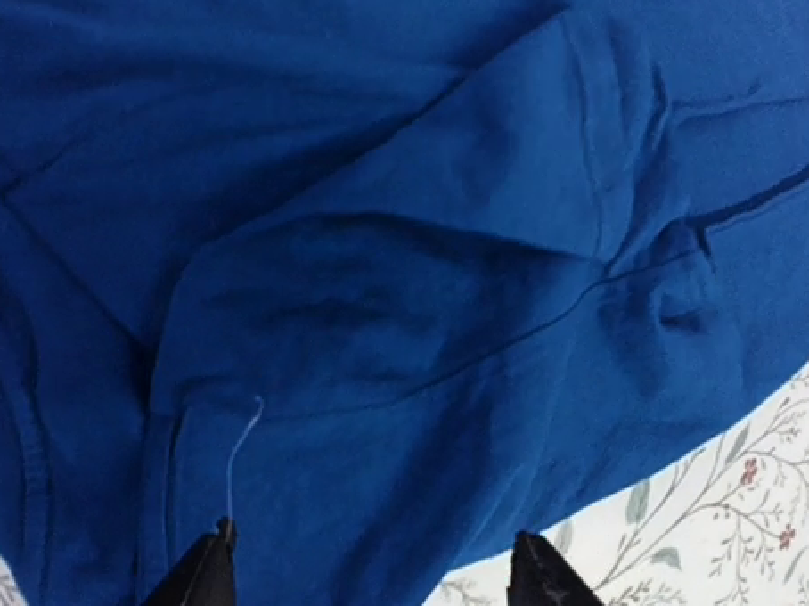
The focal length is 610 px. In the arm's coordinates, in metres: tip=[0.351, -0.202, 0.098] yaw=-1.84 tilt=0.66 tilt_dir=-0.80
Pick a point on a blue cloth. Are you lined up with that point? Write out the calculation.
Blue cloth: at (501, 202)
Where the gripper would land, going straight down: (271, 463)
Gap right in the image: about 0.066 m
Gap up in the image: about 0.077 m
Image right, in the arm's axes = (cos(yaw), sin(yaw)) = (cos(-1.84), sin(-1.84)) = (-0.266, -0.964)
Image up, in the arm's axes = (-sin(yaw), cos(yaw)) = (0.964, -0.266)
Move = gap right * image right + gap up * image up = 0.066 * (-0.266, -0.964) + 0.077 * (0.964, -0.266) = (0.057, -0.084) m
Target = tip + move = (0.351, -0.202) + (0.057, -0.084) = (0.408, -0.286) m
Distance to move = sqrt(0.057^2 + (-0.084)^2) = 0.102 m
Lined up (within 0.02 m)? 0.102 >= 0.02, so no
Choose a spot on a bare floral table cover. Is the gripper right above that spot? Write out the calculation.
Bare floral table cover: at (729, 558)
Where the gripper would land, going straight down: (271, 463)
Gap right in the image: about 0.241 m
Gap up in the image: about -0.090 m
Image right, in the arm's axes = (cos(yaw), sin(yaw)) = (cos(-1.84), sin(-1.84)) = (-0.266, -0.964)
Image up, in the arm's axes = (-sin(yaw), cos(yaw)) = (0.964, -0.266)
Move = gap right * image right + gap up * image up = 0.241 * (-0.266, -0.964) + (-0.090) * (0.964, -0.266) = (-0.151, -0.208) m
Target = tip + move = (0.351, -0.202) + (-0.151, -0.208) = (0.200, -0.410) m
Distance to move = sqrt((-0.151)^2 + (-0.208)^2) = 0.257 m
Lined up (within 0.02 m)? 0.257 >= 0.02, so no
